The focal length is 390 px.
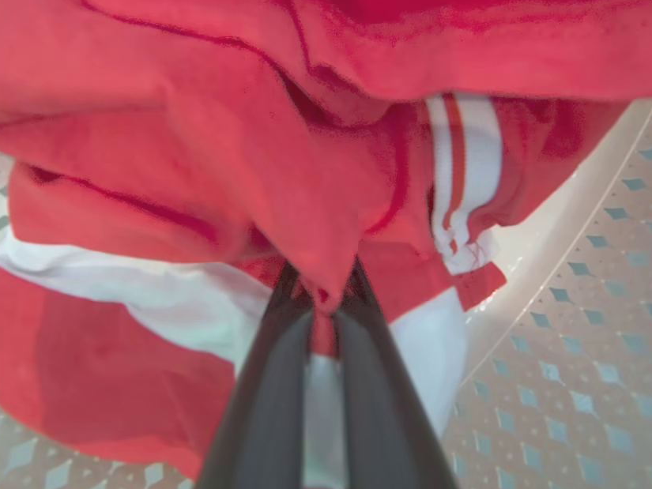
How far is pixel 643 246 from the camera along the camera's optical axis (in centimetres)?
11.9

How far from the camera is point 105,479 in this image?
0.422ft

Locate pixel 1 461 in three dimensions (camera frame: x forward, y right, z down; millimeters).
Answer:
(114, -96, 64)

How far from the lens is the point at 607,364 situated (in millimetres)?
117

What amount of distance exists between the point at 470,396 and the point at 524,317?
0.037m

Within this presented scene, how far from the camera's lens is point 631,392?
0.107 metres

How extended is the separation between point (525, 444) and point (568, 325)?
42 mm

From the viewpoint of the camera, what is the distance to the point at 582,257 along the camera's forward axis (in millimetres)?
137

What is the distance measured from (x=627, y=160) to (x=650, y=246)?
34 millimetres

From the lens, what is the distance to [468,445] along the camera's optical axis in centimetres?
14.6

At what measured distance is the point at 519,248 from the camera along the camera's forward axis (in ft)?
0.499

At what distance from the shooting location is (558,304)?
13.9 cm

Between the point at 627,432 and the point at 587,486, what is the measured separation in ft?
0.062

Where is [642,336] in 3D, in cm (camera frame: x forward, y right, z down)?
(11.0, 9.2, 2.7)

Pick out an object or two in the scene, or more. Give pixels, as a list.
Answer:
- clothing [222,145]
